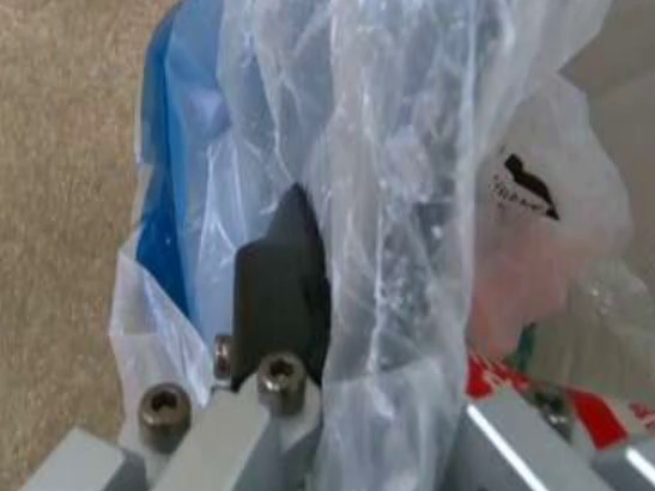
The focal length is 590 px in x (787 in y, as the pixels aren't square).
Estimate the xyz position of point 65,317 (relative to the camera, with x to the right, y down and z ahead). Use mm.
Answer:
(-164, 34, 349)

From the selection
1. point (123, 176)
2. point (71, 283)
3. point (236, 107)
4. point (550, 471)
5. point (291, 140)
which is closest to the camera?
point (550, 471)

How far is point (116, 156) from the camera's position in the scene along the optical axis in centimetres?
38.9

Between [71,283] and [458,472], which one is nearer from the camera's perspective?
[458,472]

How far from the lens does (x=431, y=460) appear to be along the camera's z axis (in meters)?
0.093

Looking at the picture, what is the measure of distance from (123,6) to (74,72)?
5.7 cm

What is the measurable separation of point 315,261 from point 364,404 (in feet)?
0.105

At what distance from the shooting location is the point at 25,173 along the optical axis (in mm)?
365

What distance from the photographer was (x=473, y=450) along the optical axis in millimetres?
92

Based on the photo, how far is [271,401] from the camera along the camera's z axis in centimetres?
9.4

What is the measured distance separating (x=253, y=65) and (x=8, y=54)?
1.022 ft

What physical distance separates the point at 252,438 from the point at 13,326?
313 mm

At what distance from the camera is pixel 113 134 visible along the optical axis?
392mm

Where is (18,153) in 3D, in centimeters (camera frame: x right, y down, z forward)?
(-20.6, -4.6, 36.7)

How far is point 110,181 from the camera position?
1.255 ft

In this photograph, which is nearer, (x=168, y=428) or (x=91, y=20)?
(x=168, y=428)

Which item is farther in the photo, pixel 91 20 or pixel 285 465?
pixel 91 20

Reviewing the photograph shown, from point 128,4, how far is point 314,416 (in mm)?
394

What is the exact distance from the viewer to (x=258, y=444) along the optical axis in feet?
0.271

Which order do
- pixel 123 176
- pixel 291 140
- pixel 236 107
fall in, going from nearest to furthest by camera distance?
pixel 291 140 < pixel 236 107 < pixel 123 176

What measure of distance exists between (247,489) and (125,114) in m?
0.358

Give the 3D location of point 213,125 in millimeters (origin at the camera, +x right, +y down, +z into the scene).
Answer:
(-35, -28, 177)

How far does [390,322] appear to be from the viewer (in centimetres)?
9.6
